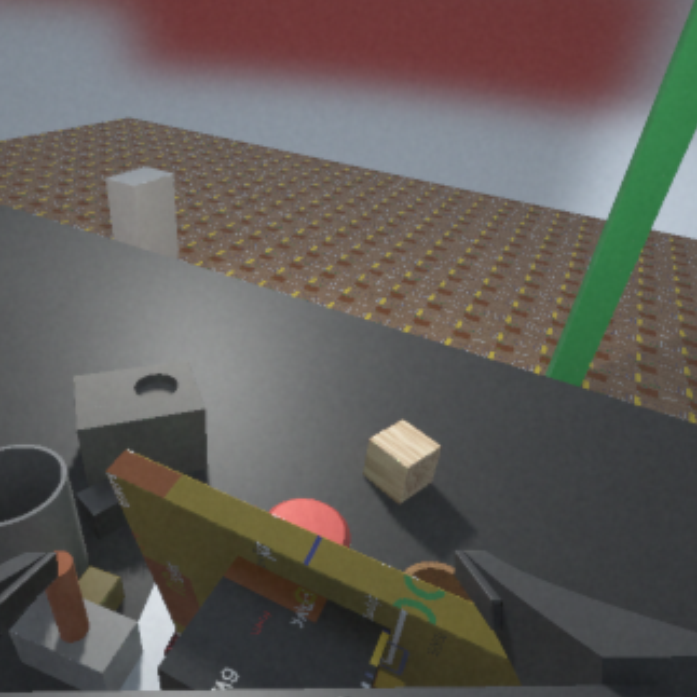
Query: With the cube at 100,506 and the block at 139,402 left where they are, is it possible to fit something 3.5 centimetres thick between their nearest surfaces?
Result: no
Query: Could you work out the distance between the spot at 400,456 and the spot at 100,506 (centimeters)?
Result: 25.9
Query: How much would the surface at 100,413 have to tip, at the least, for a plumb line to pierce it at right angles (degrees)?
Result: 0
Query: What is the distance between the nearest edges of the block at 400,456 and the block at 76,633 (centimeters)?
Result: 24.7
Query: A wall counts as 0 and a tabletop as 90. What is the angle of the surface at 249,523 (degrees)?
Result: 78
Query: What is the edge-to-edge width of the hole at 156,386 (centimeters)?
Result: 4.0
